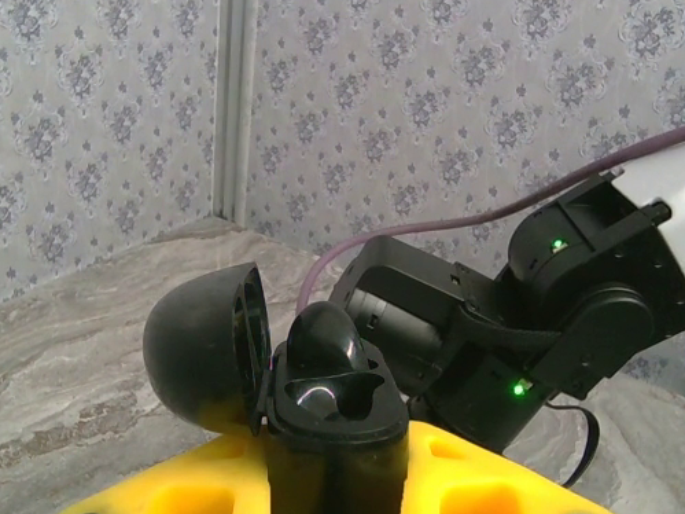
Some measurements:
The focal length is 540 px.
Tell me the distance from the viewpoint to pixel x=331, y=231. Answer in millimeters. 852 mm
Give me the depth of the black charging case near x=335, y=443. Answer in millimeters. 67 mm
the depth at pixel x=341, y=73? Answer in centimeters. 75.7 cm
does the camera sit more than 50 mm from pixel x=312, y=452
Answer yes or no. Yes
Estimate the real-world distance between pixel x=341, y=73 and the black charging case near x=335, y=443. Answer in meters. 0.744 m
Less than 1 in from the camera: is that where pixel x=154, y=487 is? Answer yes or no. No
